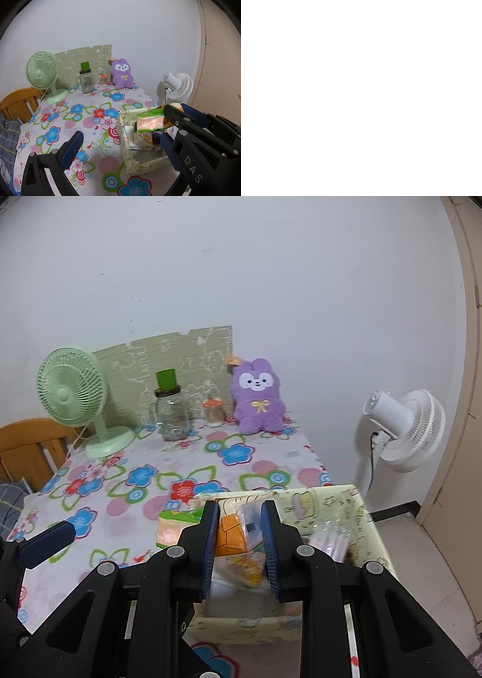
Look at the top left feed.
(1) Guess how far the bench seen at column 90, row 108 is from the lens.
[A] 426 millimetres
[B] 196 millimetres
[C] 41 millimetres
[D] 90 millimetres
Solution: A
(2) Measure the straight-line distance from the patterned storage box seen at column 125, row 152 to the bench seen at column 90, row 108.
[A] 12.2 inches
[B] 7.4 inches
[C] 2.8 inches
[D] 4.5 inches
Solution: A
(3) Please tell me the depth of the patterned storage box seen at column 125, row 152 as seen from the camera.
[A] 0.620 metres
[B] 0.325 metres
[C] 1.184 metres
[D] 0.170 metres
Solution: D
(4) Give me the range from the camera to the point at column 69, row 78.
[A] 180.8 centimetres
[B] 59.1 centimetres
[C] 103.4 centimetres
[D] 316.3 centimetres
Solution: B
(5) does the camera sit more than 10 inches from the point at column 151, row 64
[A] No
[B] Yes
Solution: B
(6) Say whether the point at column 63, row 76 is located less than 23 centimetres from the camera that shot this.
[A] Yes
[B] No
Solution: B
